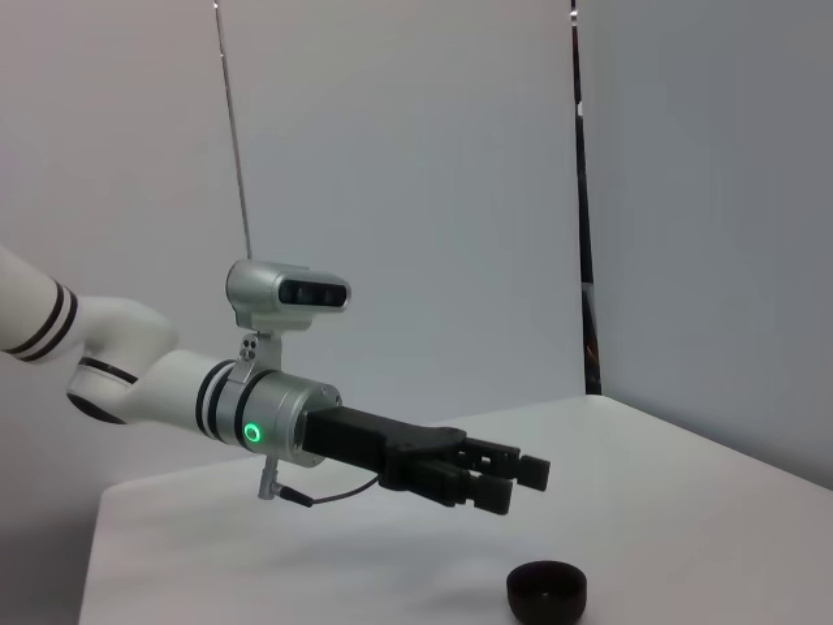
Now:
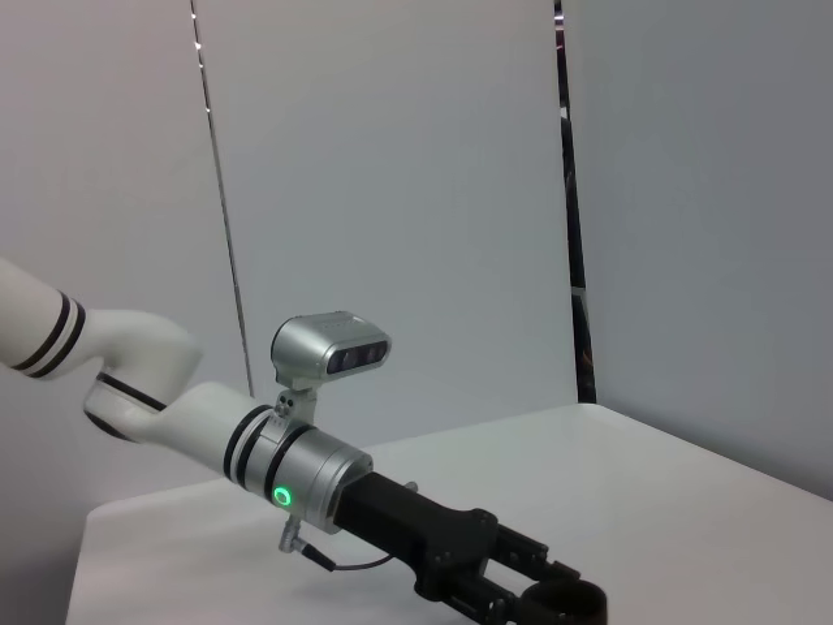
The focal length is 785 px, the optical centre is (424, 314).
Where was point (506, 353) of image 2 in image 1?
[515, 346]
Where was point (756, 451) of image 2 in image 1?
[760, 445]
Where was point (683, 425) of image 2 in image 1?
[688, 419]
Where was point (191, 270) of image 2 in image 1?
[208, 256]
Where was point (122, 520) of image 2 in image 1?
[137, 500]
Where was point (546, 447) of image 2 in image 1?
[552, 438]
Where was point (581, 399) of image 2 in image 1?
[587, 391]
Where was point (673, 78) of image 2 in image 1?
[686, 77]
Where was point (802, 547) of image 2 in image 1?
[804, 537]
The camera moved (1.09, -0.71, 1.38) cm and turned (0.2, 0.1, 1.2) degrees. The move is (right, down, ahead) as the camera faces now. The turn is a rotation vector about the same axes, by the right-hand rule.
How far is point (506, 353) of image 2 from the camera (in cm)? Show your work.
In image 1: (515, 346)
Lens distortion: small
Without the rotation = (515, 346) rotated by (-0.2, -0.1, -1.2) degrees = (514, 347)
Disparity in x = 514 − 506 = 8 px, too small to triangulate
Depth ≈ 96.0 cm
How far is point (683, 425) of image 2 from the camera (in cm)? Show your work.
In image 1: (688, 419)
Lens distortion: small
Without the rotation = (688, 419) rotated by (-0.2, -0.1, -1.2) degrees = (689, 416)
Disparity in y = 416 − 425 = -9 px, too small to triangulate
Depth ≈ 85.6 cm
